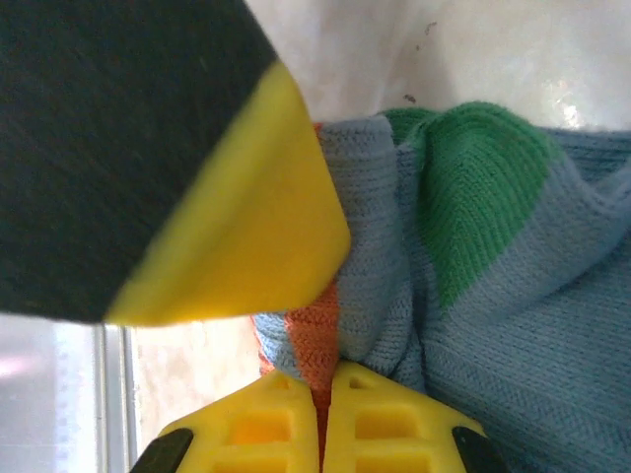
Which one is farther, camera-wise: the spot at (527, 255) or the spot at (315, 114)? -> the spot at (315, 114)
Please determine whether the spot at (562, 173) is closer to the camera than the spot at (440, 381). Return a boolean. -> true
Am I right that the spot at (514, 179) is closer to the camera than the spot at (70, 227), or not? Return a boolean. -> false
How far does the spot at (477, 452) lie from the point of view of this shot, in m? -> roughly 0.057 m
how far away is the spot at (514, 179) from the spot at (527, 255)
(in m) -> roughly 0.016 m
